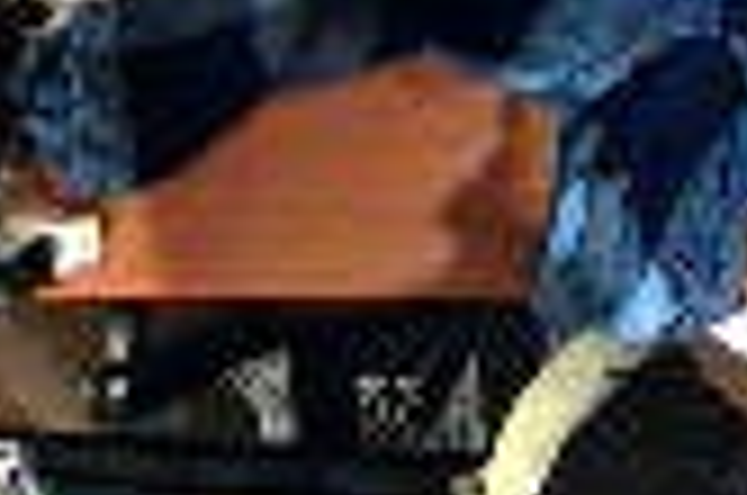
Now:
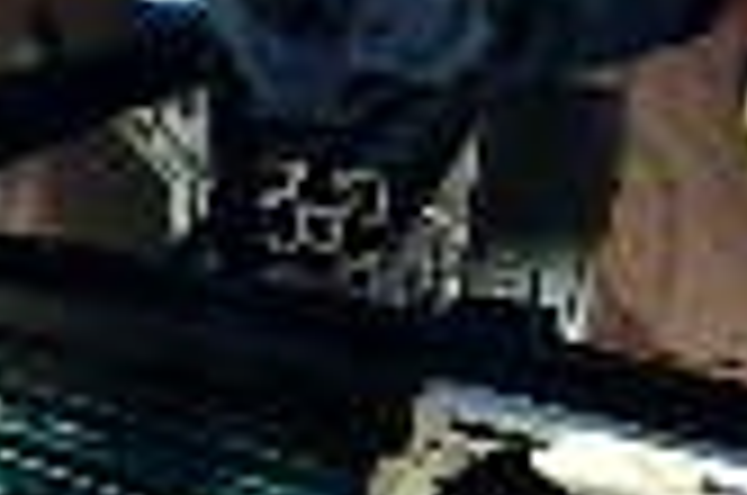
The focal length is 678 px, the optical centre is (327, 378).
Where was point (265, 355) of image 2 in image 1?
[376, 477]
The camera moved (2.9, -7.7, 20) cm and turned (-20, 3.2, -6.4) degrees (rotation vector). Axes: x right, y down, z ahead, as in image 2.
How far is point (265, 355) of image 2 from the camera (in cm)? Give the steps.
Match in image 1: (376, 477)
Lens distortion: small
With the camera's turn undone = (376, 477) rotated by (20, -3.2, 6.4) degrees = (340, 241)
Disparity in y = 241 - 355 = -114 px
Pixels from centre = 241 - 378 = -137 px
Depth = (focal length * move down - pixels from centre * move ahead) / disparity = (678 * (-7.7) - (-137) * 20) / (-114) = (-5220.6 - (-2740)) / (-114) = -2480.6 / (-114) = 21.8 cm
